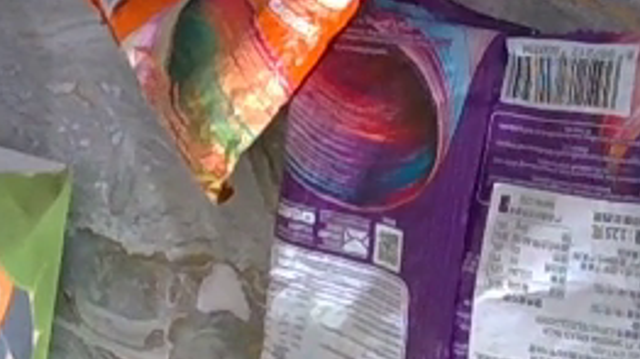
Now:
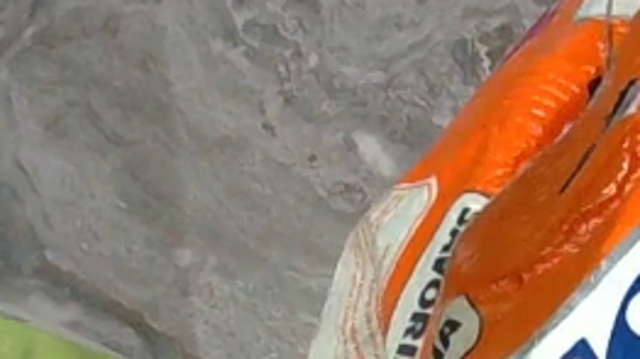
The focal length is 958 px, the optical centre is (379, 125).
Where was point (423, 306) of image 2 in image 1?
moved
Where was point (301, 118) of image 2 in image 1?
out of view
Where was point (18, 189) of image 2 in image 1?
out of view
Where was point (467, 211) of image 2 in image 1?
moved
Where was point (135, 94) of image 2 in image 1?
out of view
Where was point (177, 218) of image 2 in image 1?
out of view
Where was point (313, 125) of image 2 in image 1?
out of view
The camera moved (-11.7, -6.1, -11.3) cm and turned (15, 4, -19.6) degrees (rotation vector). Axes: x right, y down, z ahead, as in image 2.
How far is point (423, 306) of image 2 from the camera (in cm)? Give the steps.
Same point in image 1: it moved, so can't triangulate
Depth by eye ≈ 9.7 cm
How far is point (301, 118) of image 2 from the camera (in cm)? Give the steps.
Same point in image 1: out of view, so can't triangulate
Depth by eye ≈ 51.4 cm
